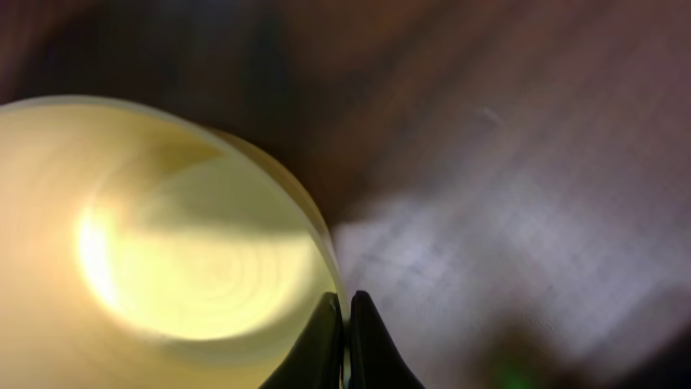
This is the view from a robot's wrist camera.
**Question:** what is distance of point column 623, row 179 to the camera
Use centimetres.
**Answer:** 11.3 cm.

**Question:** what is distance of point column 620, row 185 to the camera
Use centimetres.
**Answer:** 11.4 cm.

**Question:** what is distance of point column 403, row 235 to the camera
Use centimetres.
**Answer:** 12.4 cm.

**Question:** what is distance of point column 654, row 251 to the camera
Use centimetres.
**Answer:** 12.0 cm.

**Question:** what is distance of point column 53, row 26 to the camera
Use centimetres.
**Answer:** 10.9 cm.

